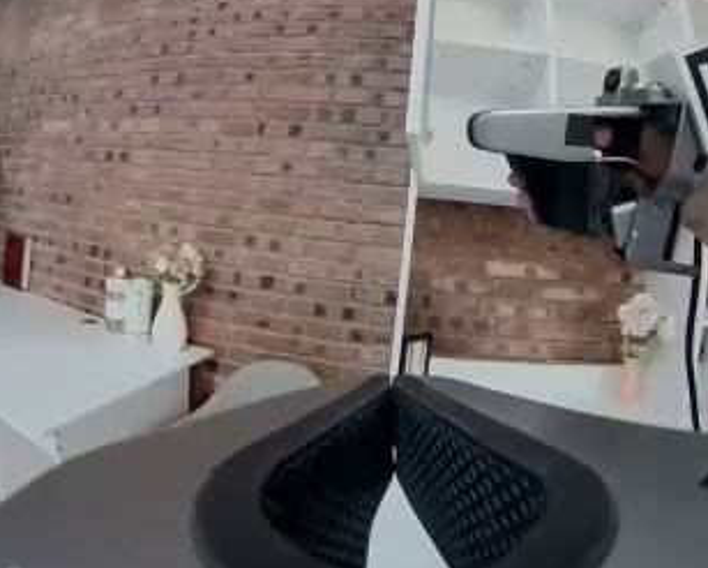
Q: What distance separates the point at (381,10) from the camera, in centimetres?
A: About 87.8 centimetres.
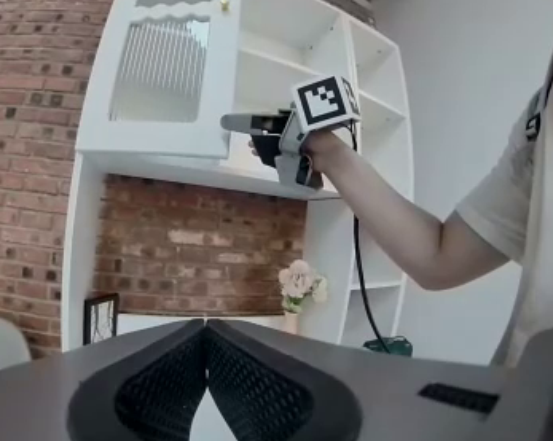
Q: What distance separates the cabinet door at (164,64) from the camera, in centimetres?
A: About 39.4 centimetres.
